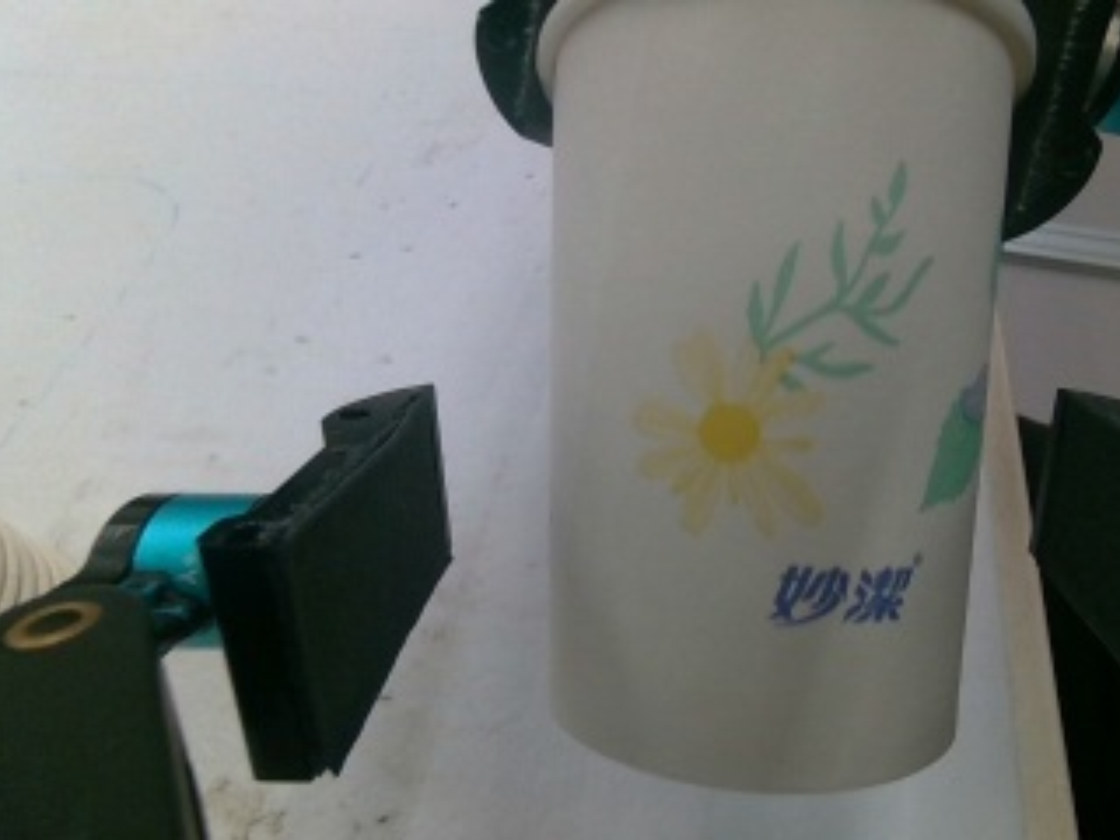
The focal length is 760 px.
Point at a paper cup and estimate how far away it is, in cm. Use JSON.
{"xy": [782, 127], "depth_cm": 7.3}
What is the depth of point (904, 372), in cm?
7.8
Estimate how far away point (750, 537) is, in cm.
7.7
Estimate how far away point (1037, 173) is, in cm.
9.7
